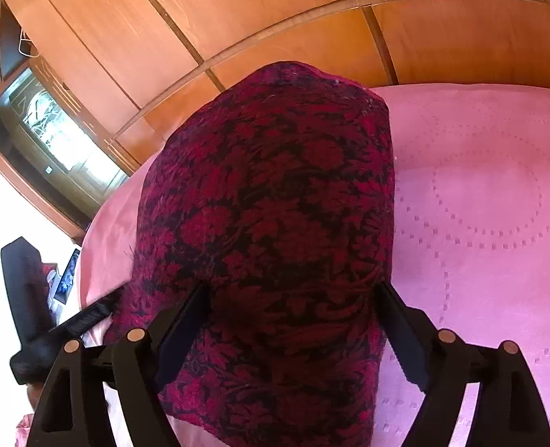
Looking at this photo, what's the depth of the dark red garment at x=273, y=209? Give it in millimeters. Digits only. 106
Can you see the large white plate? no
